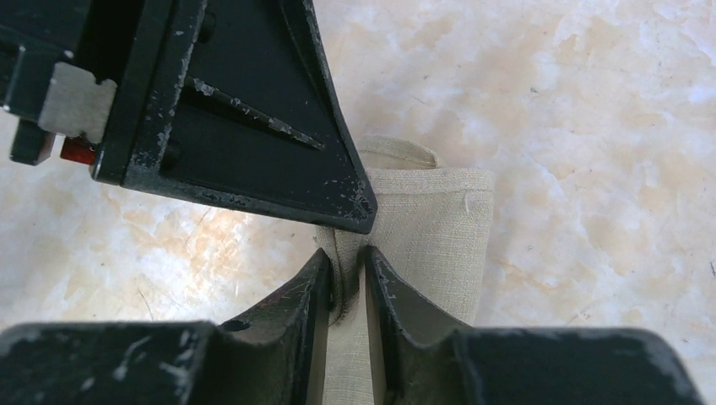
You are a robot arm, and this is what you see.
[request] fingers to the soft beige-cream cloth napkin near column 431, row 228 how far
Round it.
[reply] approx 4 cm
